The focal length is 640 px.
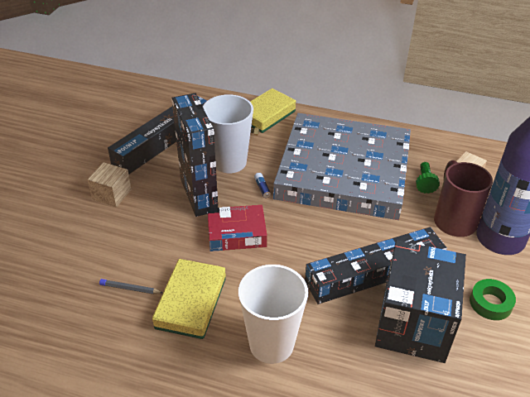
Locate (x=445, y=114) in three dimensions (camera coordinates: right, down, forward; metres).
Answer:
(0.745, -0.348, 2.632)

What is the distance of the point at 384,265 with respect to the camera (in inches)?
35.52

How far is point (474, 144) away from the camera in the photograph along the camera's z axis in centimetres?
116.9

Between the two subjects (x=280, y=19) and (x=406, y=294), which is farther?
(x=280, y=19)

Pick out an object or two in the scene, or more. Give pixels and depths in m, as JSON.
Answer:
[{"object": "cup", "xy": [230, 134], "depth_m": 1.033}, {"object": "battery", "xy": [262, 185], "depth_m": 1.061}]

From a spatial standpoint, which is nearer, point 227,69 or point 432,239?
point 432,239

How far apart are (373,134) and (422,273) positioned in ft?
1.227

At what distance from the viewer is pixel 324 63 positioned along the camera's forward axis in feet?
9.552

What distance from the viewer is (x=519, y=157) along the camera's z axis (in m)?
0.857

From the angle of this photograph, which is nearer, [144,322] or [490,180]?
[144,322]

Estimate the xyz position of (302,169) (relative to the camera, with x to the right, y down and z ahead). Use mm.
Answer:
(62, -47, 1056)

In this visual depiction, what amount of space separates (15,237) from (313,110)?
1.942 feet

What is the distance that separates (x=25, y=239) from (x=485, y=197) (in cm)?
70.6

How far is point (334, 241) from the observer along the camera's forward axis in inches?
39.01

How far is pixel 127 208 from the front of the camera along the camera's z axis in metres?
1.039

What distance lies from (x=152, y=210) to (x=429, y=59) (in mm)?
1972

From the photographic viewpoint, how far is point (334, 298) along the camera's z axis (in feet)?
2.976

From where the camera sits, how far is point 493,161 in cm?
113.3
